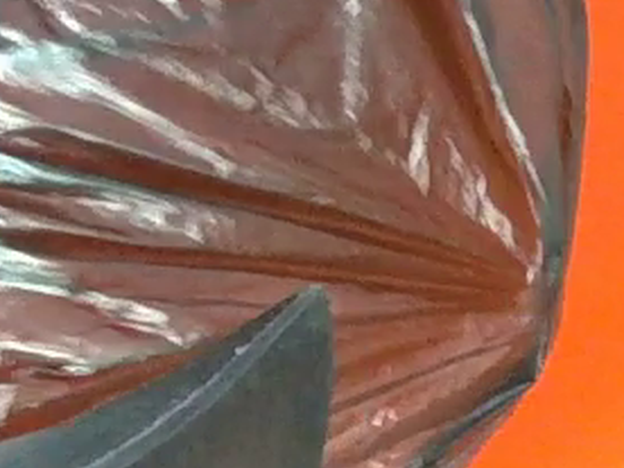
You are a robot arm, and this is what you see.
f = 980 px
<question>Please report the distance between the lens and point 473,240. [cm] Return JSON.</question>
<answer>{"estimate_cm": 17.1}</answer>
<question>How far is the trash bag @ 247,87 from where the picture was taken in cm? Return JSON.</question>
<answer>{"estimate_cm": 17.3}</answer>
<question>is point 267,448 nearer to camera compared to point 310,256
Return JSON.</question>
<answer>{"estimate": true}</answer>
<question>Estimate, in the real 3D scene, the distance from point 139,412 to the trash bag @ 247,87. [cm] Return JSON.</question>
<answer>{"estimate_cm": 8.3}</answer>
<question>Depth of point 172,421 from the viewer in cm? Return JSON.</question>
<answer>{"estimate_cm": 9.7}</answer>
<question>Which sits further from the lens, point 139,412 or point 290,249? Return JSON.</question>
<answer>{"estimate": "point 290,249"}</answer>
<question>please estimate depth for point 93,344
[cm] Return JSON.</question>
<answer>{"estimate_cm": 18.1}</answer>
